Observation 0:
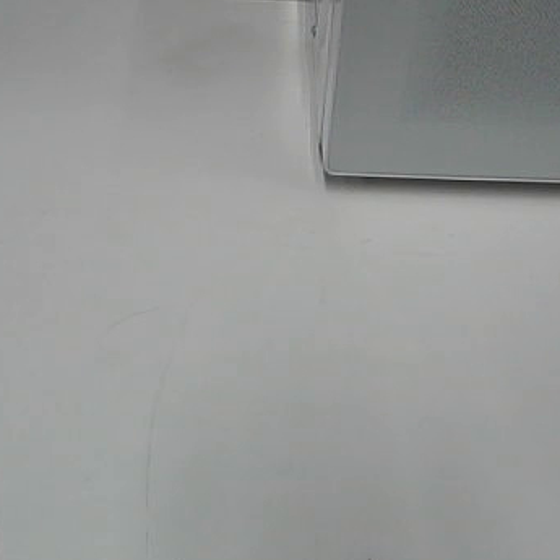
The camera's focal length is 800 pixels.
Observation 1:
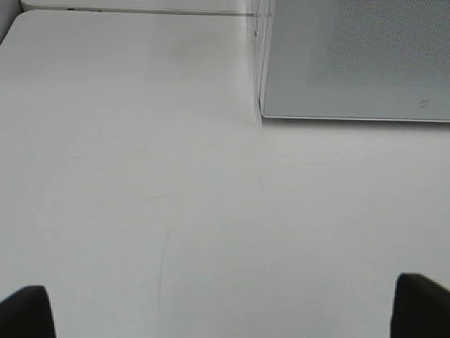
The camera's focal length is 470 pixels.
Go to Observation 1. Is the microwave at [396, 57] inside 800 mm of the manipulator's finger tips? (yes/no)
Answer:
Yes.
